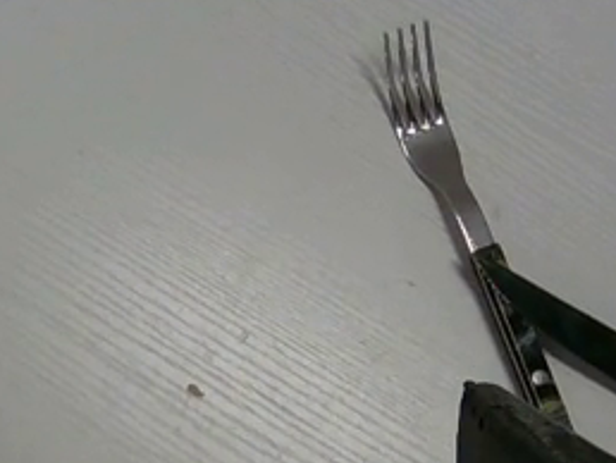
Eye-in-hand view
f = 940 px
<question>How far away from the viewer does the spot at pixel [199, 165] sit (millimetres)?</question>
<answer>387 mm</answer>
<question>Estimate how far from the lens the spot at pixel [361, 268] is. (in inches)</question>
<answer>15.5 in</answer>
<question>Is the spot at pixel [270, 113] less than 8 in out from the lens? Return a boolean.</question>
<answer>false</answer>
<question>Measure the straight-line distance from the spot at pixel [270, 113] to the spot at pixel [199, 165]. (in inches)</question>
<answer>1.6 in</answer>
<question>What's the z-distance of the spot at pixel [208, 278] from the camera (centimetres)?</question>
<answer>37.6 cm</answer>
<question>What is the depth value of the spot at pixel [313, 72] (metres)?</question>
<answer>0.411 m</answer>
